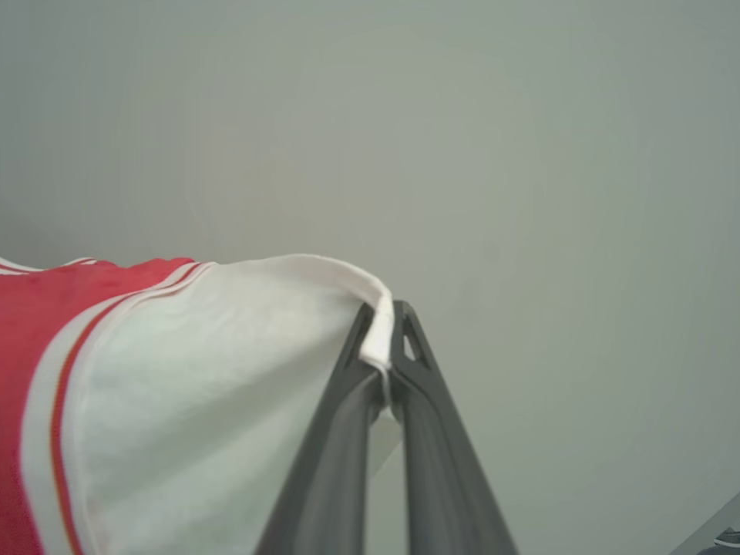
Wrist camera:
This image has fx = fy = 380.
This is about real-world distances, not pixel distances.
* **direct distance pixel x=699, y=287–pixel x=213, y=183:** 0.430 metres
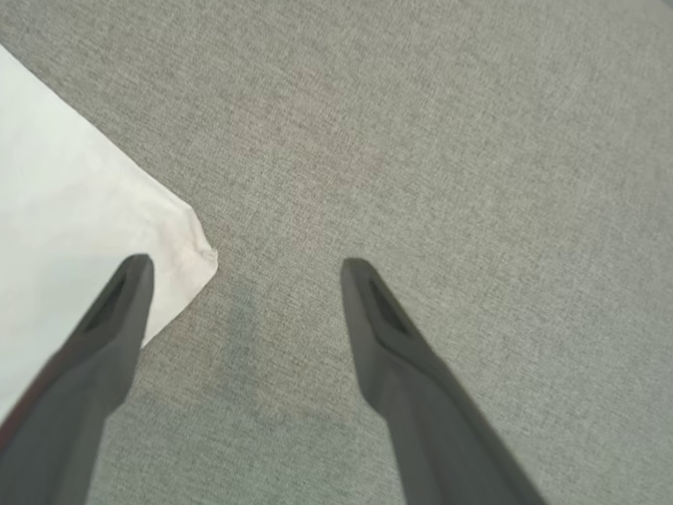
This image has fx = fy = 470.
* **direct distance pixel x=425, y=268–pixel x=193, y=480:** 0.125 metres
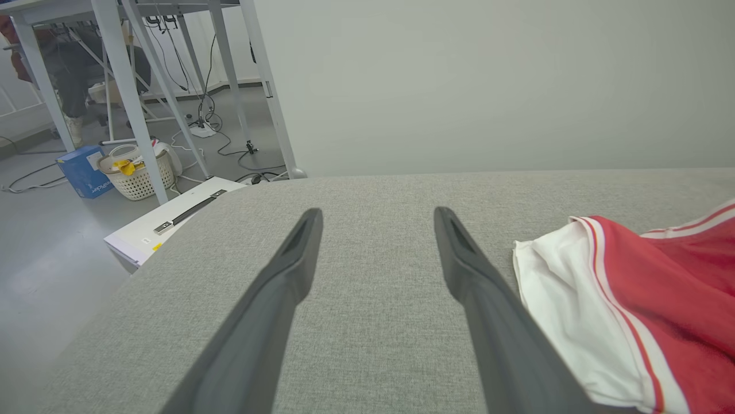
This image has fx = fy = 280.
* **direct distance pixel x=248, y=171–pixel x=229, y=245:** 0.971 metres
